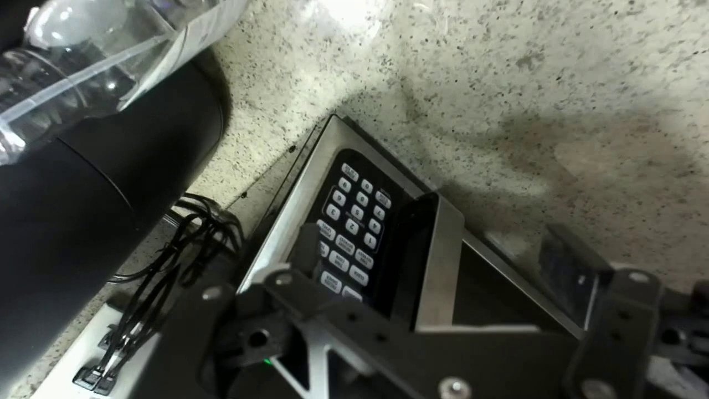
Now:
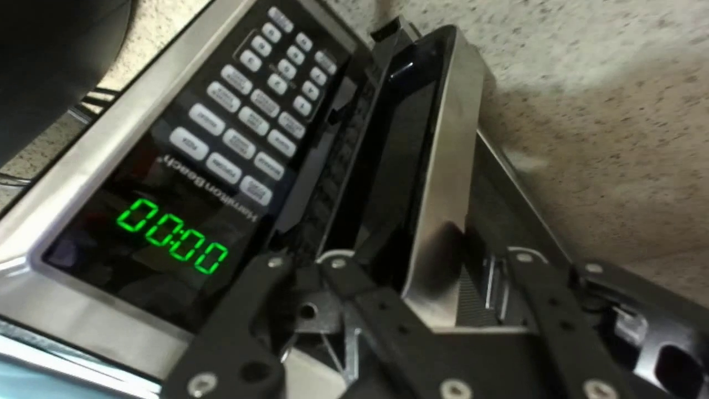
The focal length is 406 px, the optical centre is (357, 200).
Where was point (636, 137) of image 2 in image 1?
[640, 241]
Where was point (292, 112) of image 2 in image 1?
[363, 248]
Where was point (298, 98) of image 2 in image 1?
[366, 235]
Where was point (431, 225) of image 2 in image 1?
hidden
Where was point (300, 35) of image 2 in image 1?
[364, 181]
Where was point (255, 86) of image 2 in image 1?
[337, 232]
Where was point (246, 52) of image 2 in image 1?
[329, 206]
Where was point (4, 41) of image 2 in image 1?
[146, 194]
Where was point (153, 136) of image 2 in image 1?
hidden
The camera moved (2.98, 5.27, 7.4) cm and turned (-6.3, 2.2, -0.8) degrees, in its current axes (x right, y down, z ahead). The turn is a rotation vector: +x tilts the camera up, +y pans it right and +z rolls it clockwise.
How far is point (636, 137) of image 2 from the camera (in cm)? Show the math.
Match in image 1: (640, 241)
Lens distortion: small
With the camera's turn undone = (640, 241) rotated by (6.3, -2.2, 0.8) degrees = (616, 199)
Shift in y = 199 - 137 = 62 px
Pixels from centre = 199 - 200 = -1 px
Depth = (focal length * move down - pixels from centre * move ahead) / shift = (406 * 5.27 - (-1) * 7.4) / 62 = (2139.62 - (-7.4)) / 62 = 2147.02 / 62 = 34.6 cm
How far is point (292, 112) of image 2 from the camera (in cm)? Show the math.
Match in image 1: (363, 248)
Lens distortion: small
With the camera's turn undone = (363, 248) rotated by (6.3, -2.2, 0.8) degrees = (347, 203)
Shift in y = 203 - 112 = 91 px
Pixels from centre = 203 - 200 = 3 px
Depth = (focal length * move down - pixels from centre * move ahead) / shift = (406 * 5.27 - 3 * 7.4) / 91 = (2139.62 - 22.2) / 91 = 2117.42 / 91 = 23.3 cm
